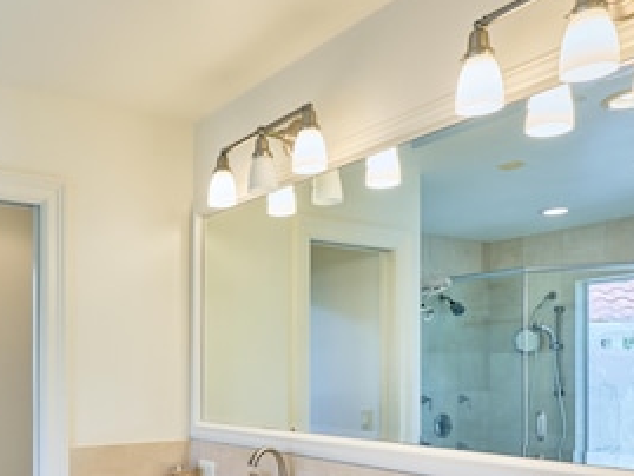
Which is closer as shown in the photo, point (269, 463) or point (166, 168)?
point (269, 463)

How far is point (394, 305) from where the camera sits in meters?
2.20

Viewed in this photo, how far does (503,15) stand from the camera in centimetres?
179

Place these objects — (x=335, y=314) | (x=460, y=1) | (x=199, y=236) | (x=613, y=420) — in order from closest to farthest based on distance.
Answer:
(x=613, y=420)
(x=460, y=1)
(x=335, y=314)
(x=199, y=236)

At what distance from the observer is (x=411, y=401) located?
2.06 meters

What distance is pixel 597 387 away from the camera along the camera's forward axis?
1.74 m

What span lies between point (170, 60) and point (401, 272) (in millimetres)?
1067

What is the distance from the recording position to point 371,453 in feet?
6.86

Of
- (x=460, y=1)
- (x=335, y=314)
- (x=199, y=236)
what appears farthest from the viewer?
(x=199, y=236)

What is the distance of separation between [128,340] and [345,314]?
0.93m

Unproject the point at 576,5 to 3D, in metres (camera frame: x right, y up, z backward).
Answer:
(0.47, 0.42, -1.56)

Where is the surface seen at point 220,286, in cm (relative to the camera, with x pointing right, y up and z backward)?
(-40, -20, -285)

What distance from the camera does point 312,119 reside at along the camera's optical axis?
2308 mm

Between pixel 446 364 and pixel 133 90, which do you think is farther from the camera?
pixel 133 90

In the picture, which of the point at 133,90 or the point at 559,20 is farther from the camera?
the point at 133,90

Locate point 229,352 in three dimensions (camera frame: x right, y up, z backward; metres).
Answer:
(-0.35, -0.46, -2.75)

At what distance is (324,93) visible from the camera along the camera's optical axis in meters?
2.44

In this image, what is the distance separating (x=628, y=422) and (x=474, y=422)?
0.38 meters

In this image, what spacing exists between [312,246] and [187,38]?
2.59 ft

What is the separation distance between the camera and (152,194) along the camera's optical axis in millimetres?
2903

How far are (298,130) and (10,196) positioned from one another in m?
1.07

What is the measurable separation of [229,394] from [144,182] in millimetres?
933

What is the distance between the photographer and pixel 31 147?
103 inches
